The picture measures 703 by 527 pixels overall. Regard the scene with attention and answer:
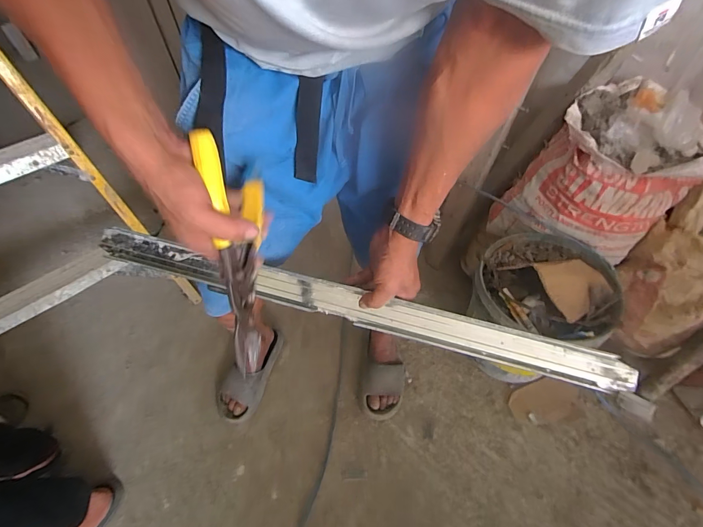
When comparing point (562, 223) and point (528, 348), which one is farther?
point (562, 223)

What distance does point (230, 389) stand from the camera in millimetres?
947

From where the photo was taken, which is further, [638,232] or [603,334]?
[638,232]

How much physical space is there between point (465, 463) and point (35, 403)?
4.006 feet

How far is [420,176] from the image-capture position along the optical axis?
0.387 m

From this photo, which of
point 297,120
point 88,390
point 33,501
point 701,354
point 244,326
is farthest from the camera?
point 88,390

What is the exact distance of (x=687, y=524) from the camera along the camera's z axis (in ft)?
2.470

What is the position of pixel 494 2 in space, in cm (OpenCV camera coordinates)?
(10.6, -19.4, 25.2)

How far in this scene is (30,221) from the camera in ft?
4.859

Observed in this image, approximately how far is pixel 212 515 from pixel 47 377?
2.283ft

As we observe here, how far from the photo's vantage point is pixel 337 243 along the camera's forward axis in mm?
1252

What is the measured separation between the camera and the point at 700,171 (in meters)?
0.631

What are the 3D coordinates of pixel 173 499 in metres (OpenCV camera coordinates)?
(-0.428, 0.566, 0.815)

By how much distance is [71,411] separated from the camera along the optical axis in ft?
3.164

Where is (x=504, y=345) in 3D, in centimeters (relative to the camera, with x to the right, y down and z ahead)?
(21.2, 11.4, 47.1)

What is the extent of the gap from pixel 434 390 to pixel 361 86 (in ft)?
2.721

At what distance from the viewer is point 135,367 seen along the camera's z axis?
3.394 feet

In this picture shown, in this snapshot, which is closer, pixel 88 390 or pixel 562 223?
pixel 562 223

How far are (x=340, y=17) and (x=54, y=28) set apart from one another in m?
0.221

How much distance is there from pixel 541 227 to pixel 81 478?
4.121 ft

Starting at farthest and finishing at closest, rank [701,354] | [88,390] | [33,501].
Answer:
1. [88,390]
2. [701,354]
3. [33,501]

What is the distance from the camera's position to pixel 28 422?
95.0 centimetres

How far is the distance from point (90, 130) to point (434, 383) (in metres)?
1.901
